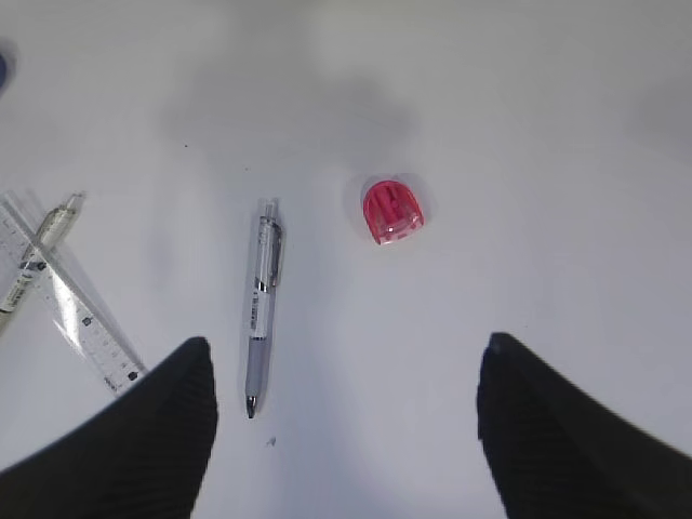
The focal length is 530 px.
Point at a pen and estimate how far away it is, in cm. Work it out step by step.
Position in the image: (270, 235)
Endpoints: (252, 418), (273, 200)
Apparent size = sqrt((273 - 252)^2 + (418 - 200)^2) = 219 px
True size: about 15.1 cm
Depth = focal length * true size / apparent size = 530 * 15.1 / 219 = 36.5 cm
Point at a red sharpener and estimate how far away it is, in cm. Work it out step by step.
Position in the image: (393, 213)
Endpoints: (377, 184), (404, 237)
Apparent size = sqrt((404 - 377)^2 + (237 - 184)^2) = 59 px
True size: about 4.0 cm
Depth = focal length * true size / apparent size = 530 * 4.0 / 59 = 35.9 cm
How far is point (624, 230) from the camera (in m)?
0.361
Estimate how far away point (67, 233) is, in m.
0.385
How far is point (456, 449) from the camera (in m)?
0.364
